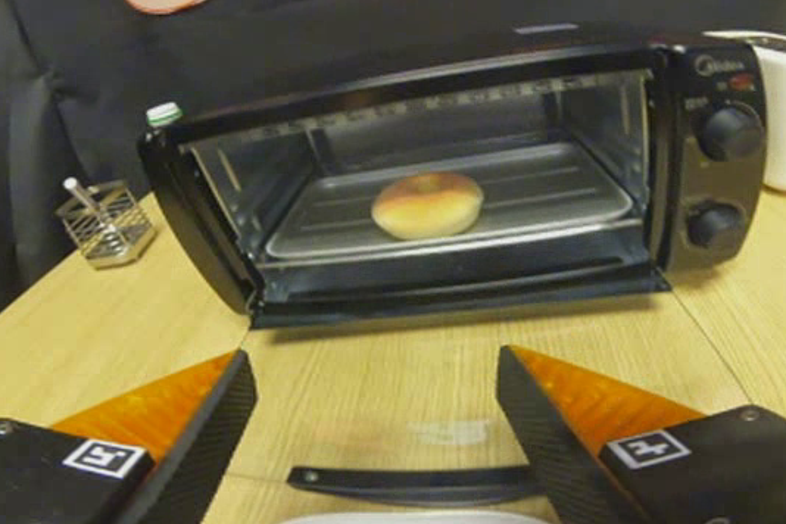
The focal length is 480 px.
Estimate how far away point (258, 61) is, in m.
0.75
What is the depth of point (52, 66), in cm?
81.3
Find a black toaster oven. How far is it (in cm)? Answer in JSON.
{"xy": [713, 130], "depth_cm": 20.9}
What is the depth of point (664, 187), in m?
0.24
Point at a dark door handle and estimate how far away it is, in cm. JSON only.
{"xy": [411, 484], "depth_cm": 19.4}
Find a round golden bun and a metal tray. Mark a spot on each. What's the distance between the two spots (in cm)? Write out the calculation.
Round golden bun: pixel (427, 205), depth ≈ 30.7 cm
Metal tray: pixel (551, 196), depth ≈ 32.2 cm
Offset in the image plane ≈ 9.0 cm
Depth offset = 32.2 - 30.7 = 1.5 cm
Total distance = √(offset in the image plane² + depth offset²) = √(9.0² + 1.5²) = 9.1 cm
